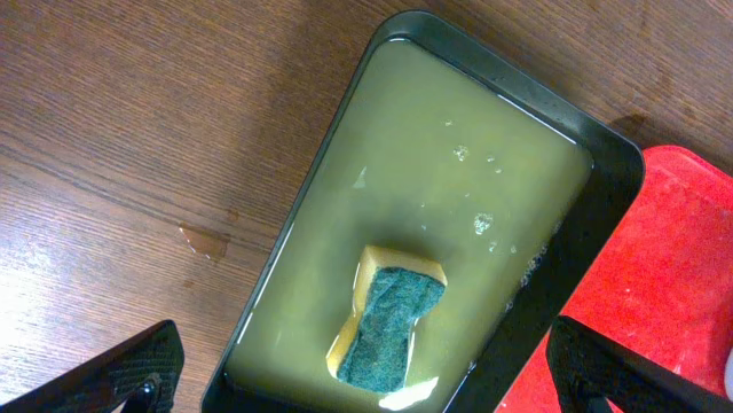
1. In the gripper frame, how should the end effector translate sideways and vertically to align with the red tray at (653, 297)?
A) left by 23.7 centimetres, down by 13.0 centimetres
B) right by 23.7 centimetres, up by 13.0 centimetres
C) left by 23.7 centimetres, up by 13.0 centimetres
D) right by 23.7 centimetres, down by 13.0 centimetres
D
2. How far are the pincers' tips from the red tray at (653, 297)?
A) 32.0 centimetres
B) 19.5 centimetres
A
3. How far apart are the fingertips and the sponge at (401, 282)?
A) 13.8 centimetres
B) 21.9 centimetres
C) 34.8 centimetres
A
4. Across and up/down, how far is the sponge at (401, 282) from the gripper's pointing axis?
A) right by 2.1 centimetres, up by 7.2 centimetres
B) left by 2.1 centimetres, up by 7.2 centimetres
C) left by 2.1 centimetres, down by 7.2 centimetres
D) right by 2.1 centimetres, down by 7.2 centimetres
D
